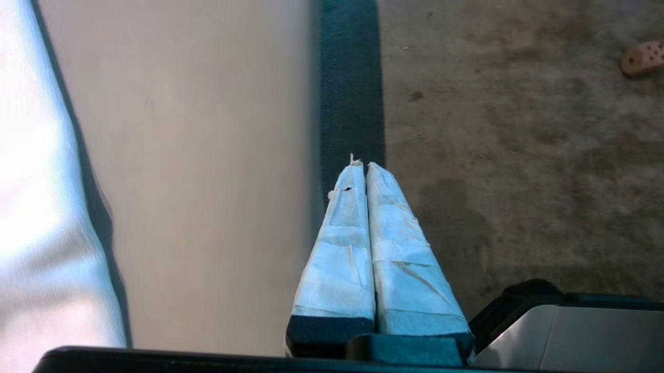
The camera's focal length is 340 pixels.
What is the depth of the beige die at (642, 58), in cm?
69.1
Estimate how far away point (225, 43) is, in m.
0.239
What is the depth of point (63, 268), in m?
0.194
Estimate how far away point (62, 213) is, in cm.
19.7
